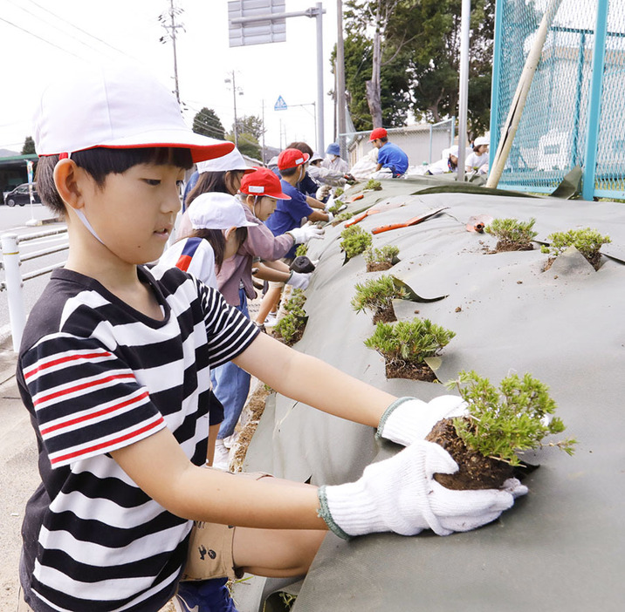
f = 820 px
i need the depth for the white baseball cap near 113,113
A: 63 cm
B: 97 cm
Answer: B
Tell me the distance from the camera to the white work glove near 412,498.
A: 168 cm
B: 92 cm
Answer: B
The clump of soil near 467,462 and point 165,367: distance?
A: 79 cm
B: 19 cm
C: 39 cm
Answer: C
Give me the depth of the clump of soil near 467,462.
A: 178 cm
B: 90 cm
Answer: B
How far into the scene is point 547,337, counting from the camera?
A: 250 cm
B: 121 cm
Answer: B
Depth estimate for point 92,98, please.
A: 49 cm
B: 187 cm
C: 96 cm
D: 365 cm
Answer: C
